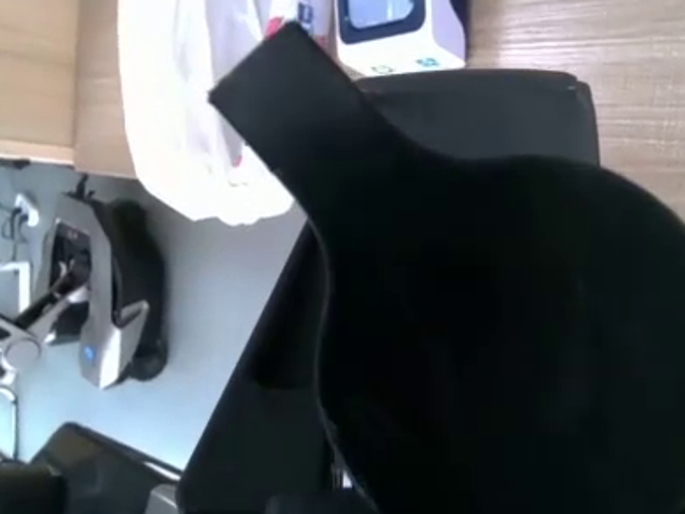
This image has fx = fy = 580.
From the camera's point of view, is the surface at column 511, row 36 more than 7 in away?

yep

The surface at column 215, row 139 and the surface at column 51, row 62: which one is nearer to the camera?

the surface at column 215, row 139

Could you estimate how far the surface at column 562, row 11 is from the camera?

15.8 in

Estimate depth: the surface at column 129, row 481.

18.6 in

